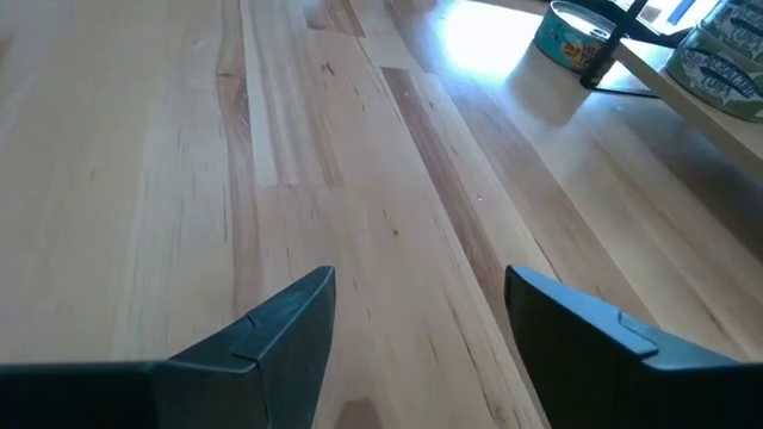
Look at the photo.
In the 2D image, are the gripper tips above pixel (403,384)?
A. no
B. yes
B

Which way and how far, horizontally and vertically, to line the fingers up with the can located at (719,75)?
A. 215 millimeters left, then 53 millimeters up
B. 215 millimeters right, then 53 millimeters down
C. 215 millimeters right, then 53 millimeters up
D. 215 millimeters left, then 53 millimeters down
C

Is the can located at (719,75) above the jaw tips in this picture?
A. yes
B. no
A

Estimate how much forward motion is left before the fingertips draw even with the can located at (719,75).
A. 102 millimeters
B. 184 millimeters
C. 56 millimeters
B

